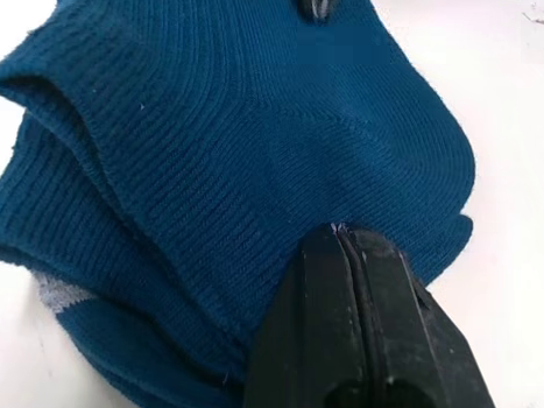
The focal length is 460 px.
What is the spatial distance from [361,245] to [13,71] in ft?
0.203

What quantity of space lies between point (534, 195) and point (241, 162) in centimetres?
7.5

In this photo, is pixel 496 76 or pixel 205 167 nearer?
pixel 205 167

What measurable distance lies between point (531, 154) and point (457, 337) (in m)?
0.075

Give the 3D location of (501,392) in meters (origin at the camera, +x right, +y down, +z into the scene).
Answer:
(0.048, 0.039, 0.093)

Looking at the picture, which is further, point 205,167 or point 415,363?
point 205,167

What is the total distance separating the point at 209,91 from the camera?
97 millimetres

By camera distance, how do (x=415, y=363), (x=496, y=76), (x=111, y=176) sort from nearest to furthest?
(x=415, y=363), (x=111, y=176), (x=496, y=76)

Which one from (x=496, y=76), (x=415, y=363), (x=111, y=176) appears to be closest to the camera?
(x=415, y=363)

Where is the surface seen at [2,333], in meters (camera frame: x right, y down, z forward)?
(-0.053, 0.026, 0.094)

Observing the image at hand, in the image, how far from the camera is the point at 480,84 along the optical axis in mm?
127

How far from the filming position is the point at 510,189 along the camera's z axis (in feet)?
0.369

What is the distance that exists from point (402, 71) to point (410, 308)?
7.5 centimetres

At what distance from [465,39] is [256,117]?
0.250 feet

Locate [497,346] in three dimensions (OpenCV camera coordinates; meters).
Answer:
(0.049, 0.031, 0.097)

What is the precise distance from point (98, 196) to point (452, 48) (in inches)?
4.24

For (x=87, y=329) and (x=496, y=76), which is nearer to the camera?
(x=87, y=329)

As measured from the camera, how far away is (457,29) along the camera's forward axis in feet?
0.444

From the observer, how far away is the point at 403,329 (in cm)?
6.1

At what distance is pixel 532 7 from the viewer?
142mm

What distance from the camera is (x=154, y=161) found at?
0.082 m

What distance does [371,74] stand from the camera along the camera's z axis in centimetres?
11.7

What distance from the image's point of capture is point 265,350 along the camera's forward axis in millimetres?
67
